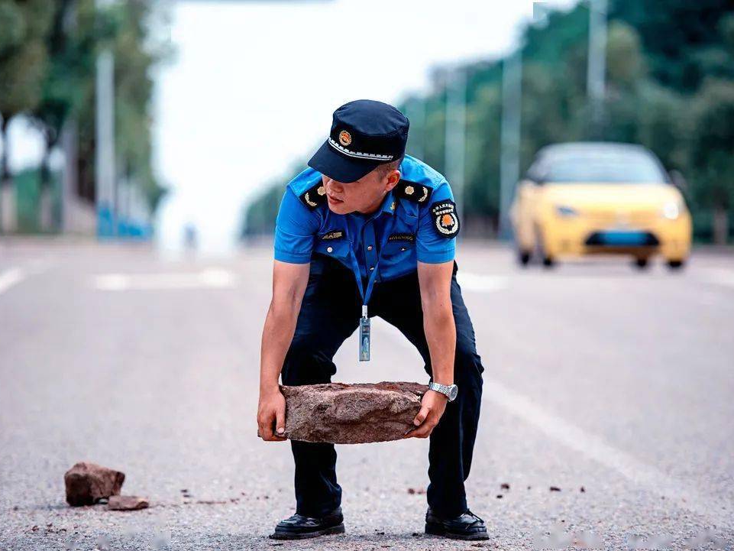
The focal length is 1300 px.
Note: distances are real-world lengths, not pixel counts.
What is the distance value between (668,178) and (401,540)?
16176 mm

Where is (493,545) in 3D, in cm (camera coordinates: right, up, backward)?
(43, -93, -445)

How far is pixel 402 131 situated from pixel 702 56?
218 ft

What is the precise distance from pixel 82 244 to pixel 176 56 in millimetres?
31485

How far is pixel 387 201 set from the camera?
406 cm

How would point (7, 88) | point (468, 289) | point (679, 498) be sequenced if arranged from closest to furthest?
point (679, 498)
point (468, 289)
point (7, 88)

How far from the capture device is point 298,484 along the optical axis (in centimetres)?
450

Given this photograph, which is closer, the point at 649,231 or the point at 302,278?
the point at 302,278

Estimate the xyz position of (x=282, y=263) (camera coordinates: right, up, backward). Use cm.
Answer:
(-27, 4, -415)

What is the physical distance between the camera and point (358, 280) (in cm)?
420

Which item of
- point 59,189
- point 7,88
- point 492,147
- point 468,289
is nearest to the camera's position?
point 468,289

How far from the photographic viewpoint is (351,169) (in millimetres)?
3836

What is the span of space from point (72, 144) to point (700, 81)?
33.8 metres

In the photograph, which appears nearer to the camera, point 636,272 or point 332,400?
point 332,400

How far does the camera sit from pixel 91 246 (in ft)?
120

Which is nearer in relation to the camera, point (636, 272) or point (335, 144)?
point (335, 144)

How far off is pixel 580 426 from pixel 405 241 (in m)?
3.67

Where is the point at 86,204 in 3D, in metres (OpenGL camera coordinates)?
(-14.46, 3.66, -66.65)

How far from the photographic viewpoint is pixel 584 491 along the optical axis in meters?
5.71

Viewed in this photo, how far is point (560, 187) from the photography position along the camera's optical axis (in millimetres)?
19488

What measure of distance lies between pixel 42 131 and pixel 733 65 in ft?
114

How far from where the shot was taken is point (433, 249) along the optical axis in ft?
13.4

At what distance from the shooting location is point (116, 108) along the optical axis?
61087mm
